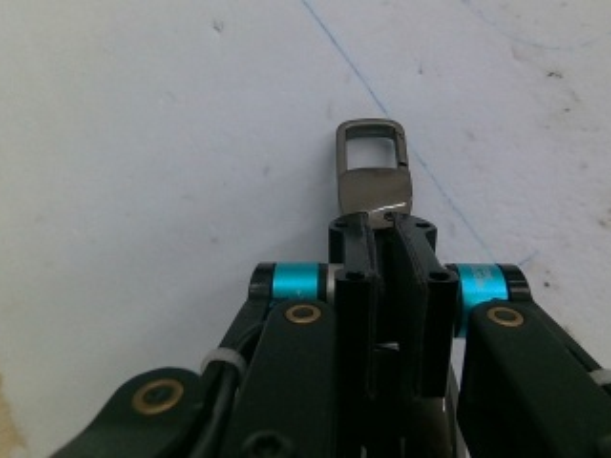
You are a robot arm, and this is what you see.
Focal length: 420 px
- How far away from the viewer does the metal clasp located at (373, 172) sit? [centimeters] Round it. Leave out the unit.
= 10
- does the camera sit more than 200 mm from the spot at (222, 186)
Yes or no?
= No.
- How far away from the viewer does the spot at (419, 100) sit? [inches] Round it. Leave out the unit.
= 6
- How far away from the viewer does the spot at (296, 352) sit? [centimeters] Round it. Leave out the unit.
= 6
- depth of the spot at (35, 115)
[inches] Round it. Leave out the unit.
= 6
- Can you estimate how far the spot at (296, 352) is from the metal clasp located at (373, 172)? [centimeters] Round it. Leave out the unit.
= 5
